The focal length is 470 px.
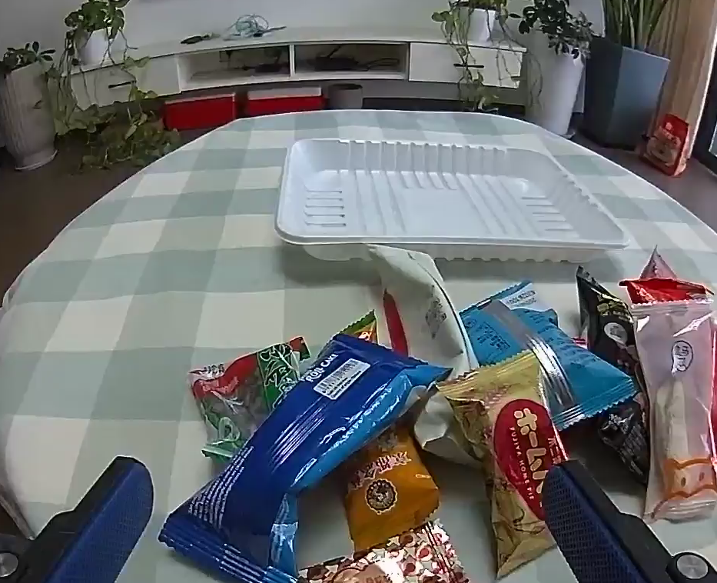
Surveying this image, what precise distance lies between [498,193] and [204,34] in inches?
83.24

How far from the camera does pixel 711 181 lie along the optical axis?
216.1cm

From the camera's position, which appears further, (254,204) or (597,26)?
(597,26)

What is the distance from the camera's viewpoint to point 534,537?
176 millimetres

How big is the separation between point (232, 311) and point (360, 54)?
234.5cm

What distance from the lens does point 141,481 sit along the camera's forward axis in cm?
9.3

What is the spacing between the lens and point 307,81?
2228 mm

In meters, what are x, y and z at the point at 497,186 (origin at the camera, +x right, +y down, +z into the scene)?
(0.156, -0.120, 0.512)

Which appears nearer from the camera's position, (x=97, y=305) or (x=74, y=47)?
(x=97, y=305)

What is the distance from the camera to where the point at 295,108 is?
229.7 cm

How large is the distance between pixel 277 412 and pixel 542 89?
96.50 inches

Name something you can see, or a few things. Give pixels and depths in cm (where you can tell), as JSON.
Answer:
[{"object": "white tray", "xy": [299, 221]}, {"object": "blue roll cake packet", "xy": [284, 451], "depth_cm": 18.5}]

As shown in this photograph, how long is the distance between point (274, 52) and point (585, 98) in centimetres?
169.2

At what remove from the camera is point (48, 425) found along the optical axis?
0.238 m

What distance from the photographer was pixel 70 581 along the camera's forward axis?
0.192ft

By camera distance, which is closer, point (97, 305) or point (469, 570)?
point (469, 570)

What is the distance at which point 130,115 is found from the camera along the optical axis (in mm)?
1984

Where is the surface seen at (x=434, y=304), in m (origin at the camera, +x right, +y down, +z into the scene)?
(0.044, 0.007, 0.271)
